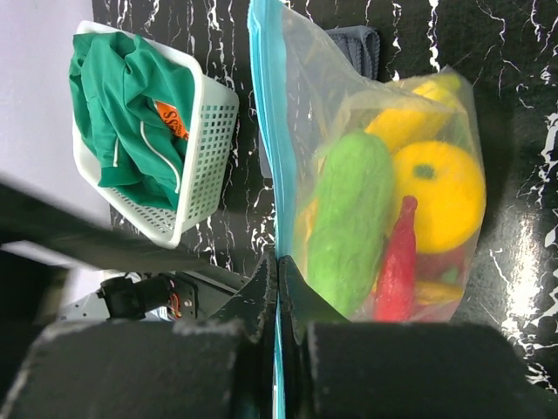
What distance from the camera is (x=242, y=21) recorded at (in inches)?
18.45

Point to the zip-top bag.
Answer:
(341, 106)

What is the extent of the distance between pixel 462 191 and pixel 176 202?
1.399 ft

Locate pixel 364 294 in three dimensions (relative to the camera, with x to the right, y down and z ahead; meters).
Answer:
(0.051, 0.050, 0.209)

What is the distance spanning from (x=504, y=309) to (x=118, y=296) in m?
0.56

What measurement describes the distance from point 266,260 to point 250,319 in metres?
0.05

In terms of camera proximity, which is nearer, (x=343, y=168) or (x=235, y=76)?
(x=343, y=168)

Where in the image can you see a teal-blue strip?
[265,131]

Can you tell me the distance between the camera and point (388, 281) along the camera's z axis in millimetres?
210

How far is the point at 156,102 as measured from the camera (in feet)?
1.56

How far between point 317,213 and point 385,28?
26.3cm

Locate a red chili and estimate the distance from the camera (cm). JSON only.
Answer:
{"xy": [397, 263], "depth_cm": 21.0}

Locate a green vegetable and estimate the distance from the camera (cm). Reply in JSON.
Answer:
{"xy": [348, 218], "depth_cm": 19.7}

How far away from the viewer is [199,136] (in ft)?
1.40

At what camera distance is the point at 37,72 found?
715mm

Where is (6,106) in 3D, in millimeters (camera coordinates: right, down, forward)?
(-560, -217, 686)

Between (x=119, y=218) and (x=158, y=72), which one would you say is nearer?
(x=158, y=72)

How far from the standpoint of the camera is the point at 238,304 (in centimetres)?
8.7

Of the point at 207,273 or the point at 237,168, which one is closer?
the point at 237,168

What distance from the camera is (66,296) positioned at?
0.19m

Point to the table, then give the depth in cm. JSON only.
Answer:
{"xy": [509, 52], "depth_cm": 28.8}

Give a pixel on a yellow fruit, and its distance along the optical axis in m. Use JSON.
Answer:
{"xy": [440, 193], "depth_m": 0.214}

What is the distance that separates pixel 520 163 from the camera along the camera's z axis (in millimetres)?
295
